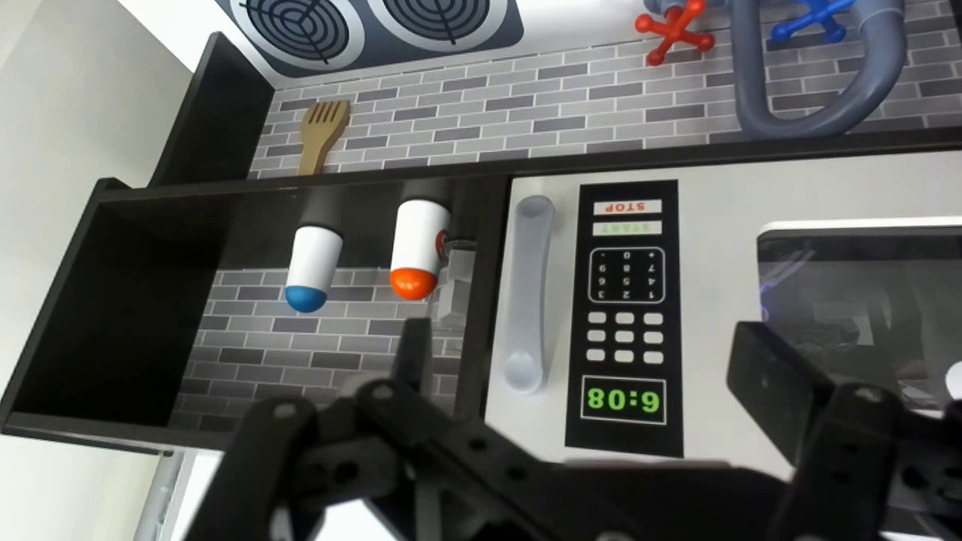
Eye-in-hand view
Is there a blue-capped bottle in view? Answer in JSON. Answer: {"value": true}
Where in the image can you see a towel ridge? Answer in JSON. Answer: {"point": null}
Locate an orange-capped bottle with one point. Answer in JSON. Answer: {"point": [417, 237]}
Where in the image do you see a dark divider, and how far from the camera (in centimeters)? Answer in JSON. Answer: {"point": [489, 300], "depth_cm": 27.4}
